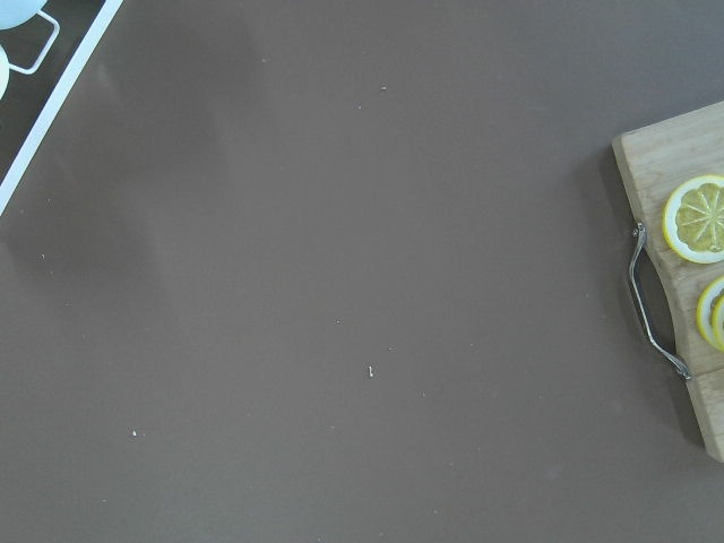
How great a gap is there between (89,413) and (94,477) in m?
0.050

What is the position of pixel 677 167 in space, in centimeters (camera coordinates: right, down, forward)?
(21.3, -7.2, 35.5)

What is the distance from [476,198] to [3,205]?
35.7 centimetres

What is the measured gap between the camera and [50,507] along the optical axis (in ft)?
1.326

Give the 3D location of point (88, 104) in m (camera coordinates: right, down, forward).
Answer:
(-0.206, -0.128, 0.394)

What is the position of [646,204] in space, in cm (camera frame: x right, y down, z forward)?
(19.2, -4.8, 35.6)

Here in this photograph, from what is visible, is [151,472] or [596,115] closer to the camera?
[596,115]

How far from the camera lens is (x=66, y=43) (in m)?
0.392

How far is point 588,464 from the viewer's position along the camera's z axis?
0.379 meters

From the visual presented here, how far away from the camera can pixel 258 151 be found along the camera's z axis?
15.27 inches

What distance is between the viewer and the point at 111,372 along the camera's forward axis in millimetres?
399

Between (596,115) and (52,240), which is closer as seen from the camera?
(596,115)

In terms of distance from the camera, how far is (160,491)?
15.69 inches

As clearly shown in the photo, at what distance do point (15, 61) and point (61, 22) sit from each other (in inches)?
1.82

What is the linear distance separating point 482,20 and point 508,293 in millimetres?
196

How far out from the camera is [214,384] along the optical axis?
1.293 ft

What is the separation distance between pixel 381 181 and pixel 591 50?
0.572 ft

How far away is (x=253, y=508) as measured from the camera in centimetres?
39.4

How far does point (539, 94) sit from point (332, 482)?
12.59 inches

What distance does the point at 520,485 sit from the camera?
382 millimetres
